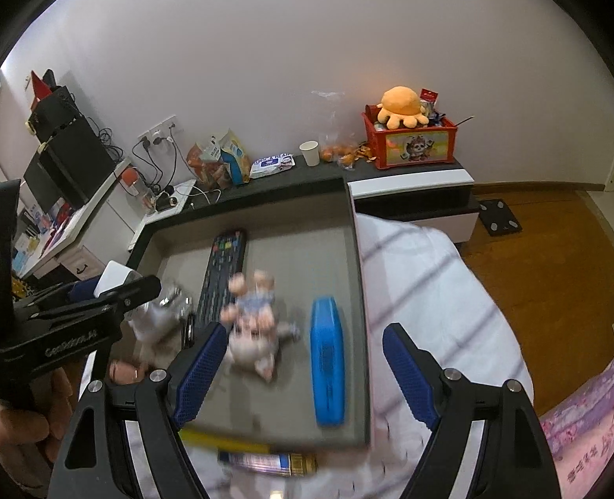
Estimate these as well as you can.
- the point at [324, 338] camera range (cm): 18.0
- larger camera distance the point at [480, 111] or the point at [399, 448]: point at [480, 111]
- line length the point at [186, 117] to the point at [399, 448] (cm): 118.7
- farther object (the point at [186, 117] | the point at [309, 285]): point at [186, 117]
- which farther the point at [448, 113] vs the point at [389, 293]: point at [448, 113]
